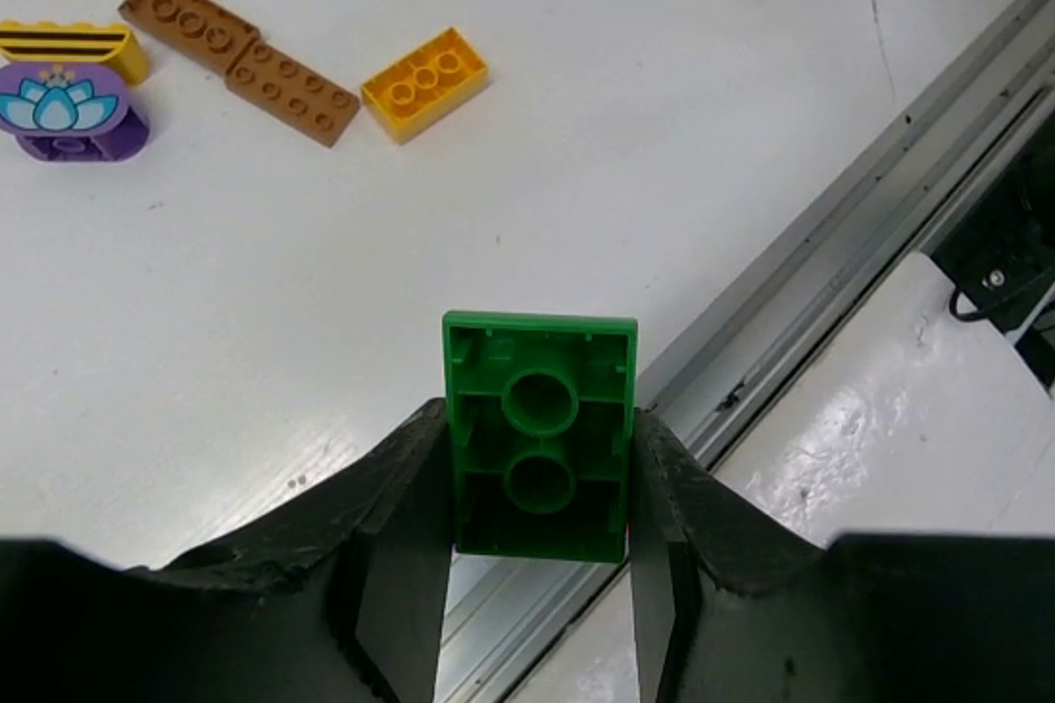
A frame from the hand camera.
### With respect to the orange brick at (427, 77), where is the green lego at (539, 436) in depth from the camera: closer or farther?
closer

### Is the measured width of the orange brick at (427, 77) below 9 centimetres?
yes

### To put the green lego at (539, 436) at the orange brick at (427, 77), which way in the frame must it move? Answer with up or down.
up

